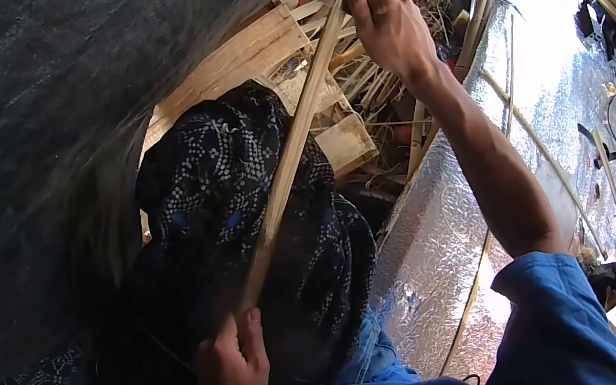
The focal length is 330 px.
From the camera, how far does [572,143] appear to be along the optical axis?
646 millimetres

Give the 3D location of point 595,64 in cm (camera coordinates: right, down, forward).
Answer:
(100.2, -42.6, 74.7)

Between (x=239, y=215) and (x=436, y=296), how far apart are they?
0.42 m

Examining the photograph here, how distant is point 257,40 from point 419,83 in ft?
1.09

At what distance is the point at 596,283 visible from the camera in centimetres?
58.1

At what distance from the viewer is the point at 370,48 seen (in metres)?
0.31

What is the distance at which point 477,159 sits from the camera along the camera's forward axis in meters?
0.31

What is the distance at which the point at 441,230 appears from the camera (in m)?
0.56

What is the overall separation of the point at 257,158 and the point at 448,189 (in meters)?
0.42

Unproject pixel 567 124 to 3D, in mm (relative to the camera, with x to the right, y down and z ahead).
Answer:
(679, -168, 649)

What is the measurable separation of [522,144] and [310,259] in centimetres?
58.9

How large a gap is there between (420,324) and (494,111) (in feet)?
1.51

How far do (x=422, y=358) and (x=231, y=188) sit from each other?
47.9cm

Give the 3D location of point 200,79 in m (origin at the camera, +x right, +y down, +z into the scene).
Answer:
(-0.194, -0.204, 0.554)

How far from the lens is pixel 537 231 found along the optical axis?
0.928 ft

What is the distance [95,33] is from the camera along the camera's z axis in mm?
128

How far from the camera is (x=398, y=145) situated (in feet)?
3.57

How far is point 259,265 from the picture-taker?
0.989 ft
